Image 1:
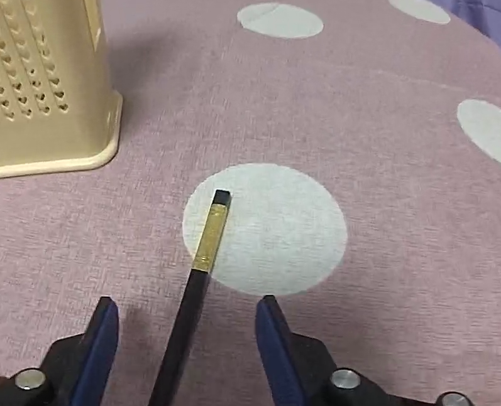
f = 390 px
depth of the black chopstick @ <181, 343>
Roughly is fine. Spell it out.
Thirteen centimetres
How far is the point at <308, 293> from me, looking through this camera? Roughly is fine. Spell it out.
Fifteen centimetres
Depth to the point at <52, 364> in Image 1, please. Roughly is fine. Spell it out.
Eight centimetres
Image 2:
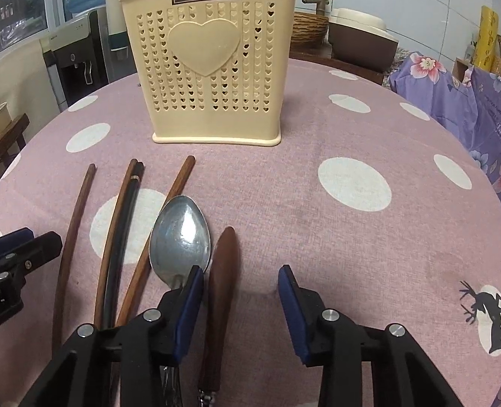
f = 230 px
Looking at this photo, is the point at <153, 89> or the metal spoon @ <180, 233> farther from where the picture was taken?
The point at <153, 89>
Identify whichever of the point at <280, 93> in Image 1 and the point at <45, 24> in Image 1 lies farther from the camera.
The point at <280, 93> in Image 1
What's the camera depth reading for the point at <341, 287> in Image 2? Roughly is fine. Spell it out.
Twelve centimetres
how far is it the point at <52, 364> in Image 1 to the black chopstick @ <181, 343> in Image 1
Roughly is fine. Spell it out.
Six centimetres
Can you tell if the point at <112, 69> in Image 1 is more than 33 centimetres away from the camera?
No
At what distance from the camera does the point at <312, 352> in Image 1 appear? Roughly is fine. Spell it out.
Nine centimetres
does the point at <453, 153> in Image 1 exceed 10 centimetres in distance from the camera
Yes
